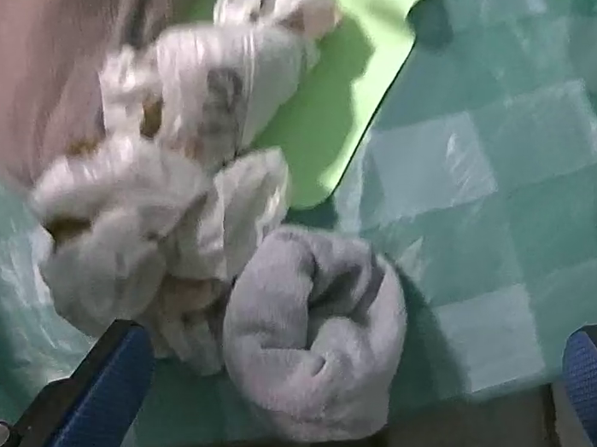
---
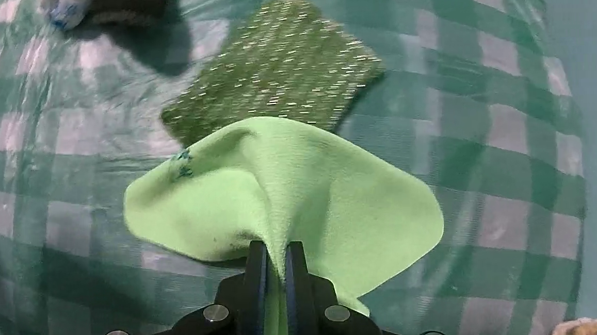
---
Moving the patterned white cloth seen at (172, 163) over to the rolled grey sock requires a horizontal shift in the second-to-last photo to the right.
